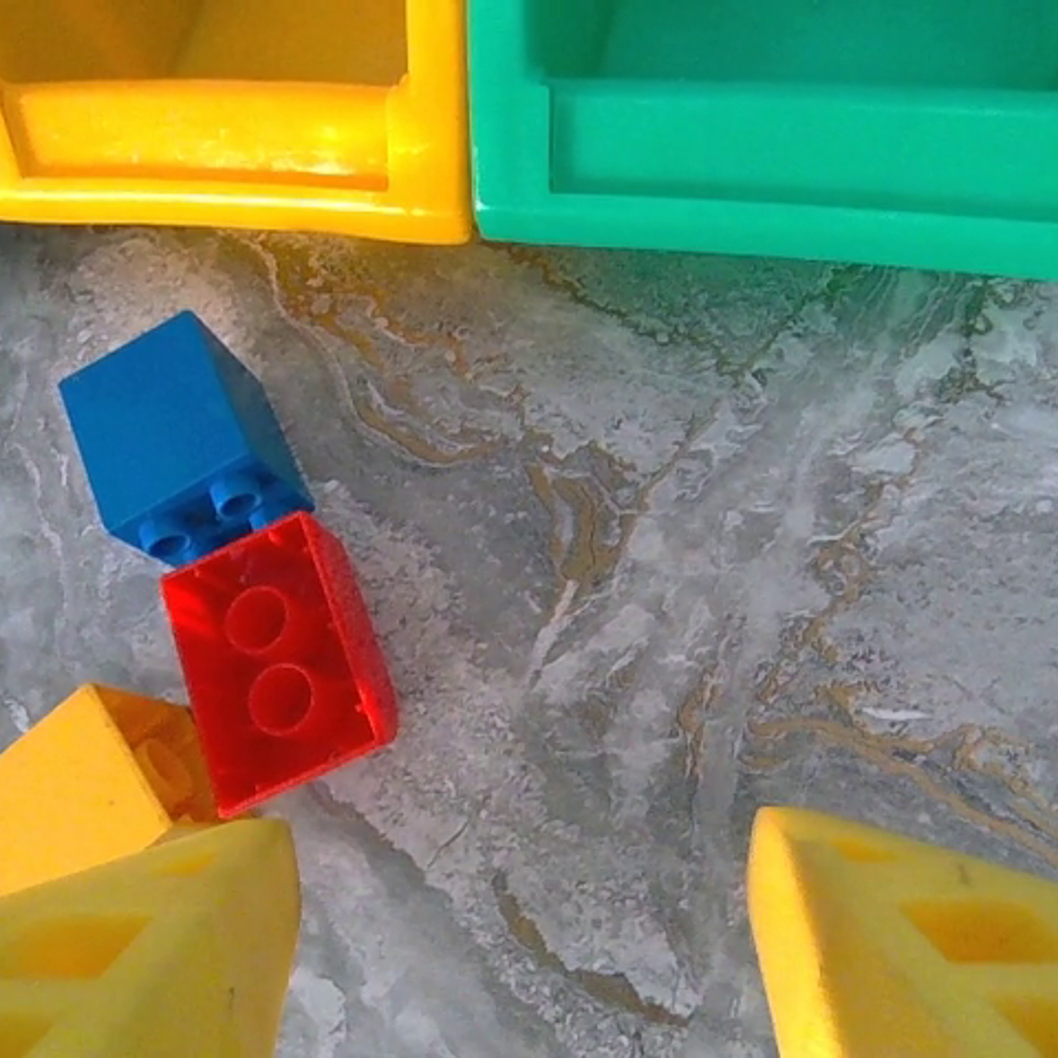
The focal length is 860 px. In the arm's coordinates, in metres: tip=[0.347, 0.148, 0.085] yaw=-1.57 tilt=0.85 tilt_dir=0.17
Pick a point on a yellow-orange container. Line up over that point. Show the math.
Yellow-orange container: pixel (314, 115)
Spot straight below the gripper: (598, 867)
Error right in the picture ≈ -0.042 m
Error up in the picture ≈ 0.138 m
Picture right, in the arm's axes = (cos(yaw), sin(yaw)) = (cos(-1.57), sin(-1.57)) = (0.001, -1.000)
Picture up, in the arm's axes = (-sin(yaw), cos(yaw)) = (1.000, 0.001)
Move = error right × picture right + error up × picture up = -0.042 × (0.001, -1.000) + 0.138 × (1.000, 0.001) = (0.138, 0.042) m
New position = tip + move = (0.347, 0.148) + (0.138, 0.042) = (0.485, 0.190) m
Length of the move = √(0.138² + 0.042²) = 0.144 m
Lined up to begin with (within 0.02 m)? 0.144 ≥ 0.02, so no
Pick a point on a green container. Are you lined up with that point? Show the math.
Green container: pixel (1008, 137)
Spot straight below the gripper: (598, 867)
Error right in the picture ≈ 0.079 m
Error up in the picture ≈ 0.109 m
Picture right, in the arm's axes = (cos(yaw), sin(yaw)) = (cos(-1.57), sin(-1.57)) = (0.001, -1.000)
Picture up, in the arm's axes = (-sin(yaw), cos(yaw)) = (1.000, 0.001)
Move = error right × picture right + error up × picture up = 0.079 × (0.001, -1.000) + 0.109 × (1.000, 0.001) = (0.109, -0.079) m
New position = tip + move = (0.347, 0.148) + (0.109, -0.079) = (0.456, 0.069) m
Length of the move = √(0.109² + (-0.079)²) = 0.135 m
Lined up (within 0.02 m)? 0.135 ≥ 0.02, so no
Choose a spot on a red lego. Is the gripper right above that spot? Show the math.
Red lego: pixel (274, 633)
Spot straight below the gripper: (598, 867)
Error right in the picture ≈ -0.055 m
Error up in the picture ≈ 0.042 m
Picture right, in the arm's axes = (cos(yaw), sin(yaw)) = (cos(-1.57), sin(-1.57)) = (0.001, -1.000)
Picture up, in the arm's axes = (-sin(yaw), cos(yaw)) = (1.000, 0.001)
Move = error right × picture right + error up × picture up = -0.055 × (0.001, -1.000) + 0.042 × (1.000, 0.001) = (0.042, 0.055) m
New position = tip + move = (0.347, 0.148) + (0.042, 0.055) = (0.389, 0.203) m
Length of the move = √(0.042² + 0.055²) = 0.069 m
Lined up (within 0.02 m)? 0.069 ≥ 0.02, so no
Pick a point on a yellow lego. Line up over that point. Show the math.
Yellow lego: pixel (106, 772)
Spot straight below the gripper: (598, 867)
Error right in the picture ≈ -0.079 m
Error up in the picture ≈ 0.016 m
Picture right, in the arm's axes = (cos(yaw), sin(yaw)) = (cos(-1.57), sin(-1.57)) = (0.001, -1.000)
Picture up, in the arm's axes = (-sin(yaw), cos(yaw)) = (1.000, 0.001)
Move = error right × picture right + error up × picture up = -0.079 × (0.001, -1.000) + 0.016 × (1.000, 0.001) = (0.016, 0.079) m
New position = tip + move = (0.347, 0.148) + (0.016, 0.079) = (0.363, 0.227) m
Length of the move = √(0.016² + 0.079²) = 0.081 m
Lined up to begin with (within 0.02 m)? 0.081 ≥ 0.02, so no
